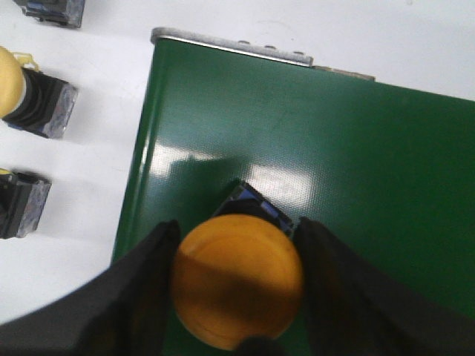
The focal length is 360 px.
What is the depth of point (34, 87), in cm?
19.5
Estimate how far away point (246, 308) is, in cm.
10.2
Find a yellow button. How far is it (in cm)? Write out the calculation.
Position in the image: (238, 279)
Opposite edges: (172, 297), (300, 262)
Size in pixels = sqrt((300 - 172)^2 + (297 - 262)^2) = 133 px
True size ≈ 3.8 cm
Distance from the camera = focal length * true size / size in pixels = 360 * 3.8 / 133 = 10.3 cm
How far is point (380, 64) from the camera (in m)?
0.255
